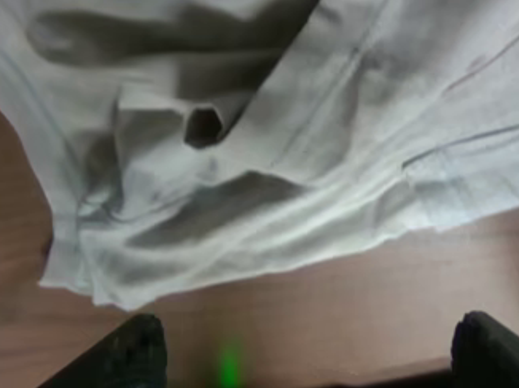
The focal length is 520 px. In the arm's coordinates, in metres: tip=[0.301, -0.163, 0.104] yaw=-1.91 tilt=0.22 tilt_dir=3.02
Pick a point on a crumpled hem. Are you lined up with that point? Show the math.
Crumpled hem: pixel (214, 190)
Spot straight below the gripper: (294, 81)
Offset right in the image ≈ -0.034 m
Offset up in the image ≈ -0.058 m
Image right, in the arm's axes = (cos(yaw), sin(yaw)) = (cos(-1.91), sin(-1.91)) = (-0.333, -0.943)
Image up, in the arm's axes = (-sin(yaw), cos(yaw)) = (0.943, -0.333)
Move = offset right · image right + offset up · image up = -0.034 · (-0.333, -0.943) + (-0.058) · (0.943, -0.333) = (-0.043, 0.051) m
Target = tip + move = (0.301, -0.163) + (-0.043, 0.051) = (0.258, -0.112) m
Length of the move = √((-0.043)² + 0.051²) = 0.067 m
Lined up (within 0.02 m)? 0.067 ≥ 0.02, so no
